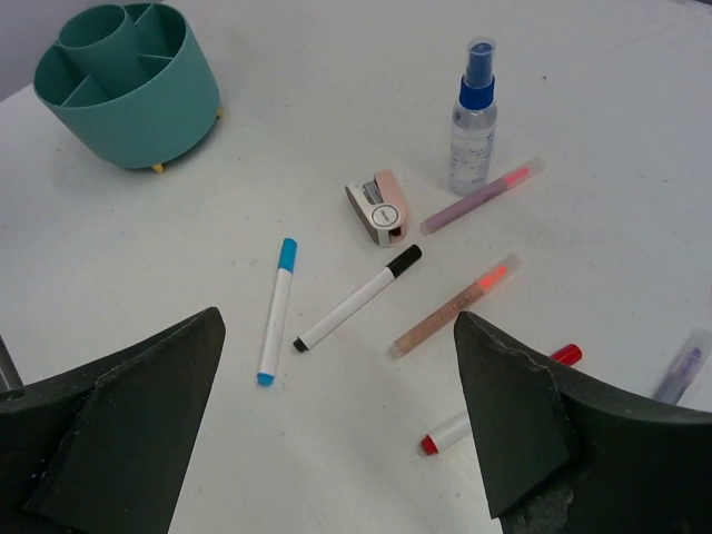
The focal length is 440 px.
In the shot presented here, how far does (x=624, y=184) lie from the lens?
0.353 meters

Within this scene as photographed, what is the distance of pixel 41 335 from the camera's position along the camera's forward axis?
37.2cm

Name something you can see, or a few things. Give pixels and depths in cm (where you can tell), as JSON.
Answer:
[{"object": "clear pink cap", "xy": [518, 176]}, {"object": "black cap", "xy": [405, 260], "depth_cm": 34.3}, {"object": "blue cap", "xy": [476, 94], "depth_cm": 28.6}, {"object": "translucent orange-pink pen", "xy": [456, 305]}, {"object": "small pink-and-white block", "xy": [378, 207], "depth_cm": 34.8}, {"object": "pale grey-violet pen", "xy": [681, 369], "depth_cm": 27.5}]

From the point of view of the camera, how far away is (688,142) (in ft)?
1.185

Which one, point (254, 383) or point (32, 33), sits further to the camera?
point (32, 33)

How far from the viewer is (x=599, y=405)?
0.236 feet

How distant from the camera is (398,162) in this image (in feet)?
1.315

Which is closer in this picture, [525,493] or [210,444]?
[525,493]

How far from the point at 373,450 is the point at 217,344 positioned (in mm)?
180

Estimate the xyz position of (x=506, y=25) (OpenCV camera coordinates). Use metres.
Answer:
(0.164, -0.271, 0.470)

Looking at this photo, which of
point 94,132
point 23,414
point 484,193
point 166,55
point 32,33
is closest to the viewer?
point 23,414

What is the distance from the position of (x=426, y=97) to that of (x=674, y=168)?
226mm

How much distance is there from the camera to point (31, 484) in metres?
0.063

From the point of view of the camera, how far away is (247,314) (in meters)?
0.350

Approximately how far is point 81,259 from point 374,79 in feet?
1.122

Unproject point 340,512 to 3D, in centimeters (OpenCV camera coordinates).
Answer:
(-1.0, 15.0, 27.2)

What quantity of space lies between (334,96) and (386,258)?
0.209 m

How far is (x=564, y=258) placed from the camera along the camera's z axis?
33.0 centimetres
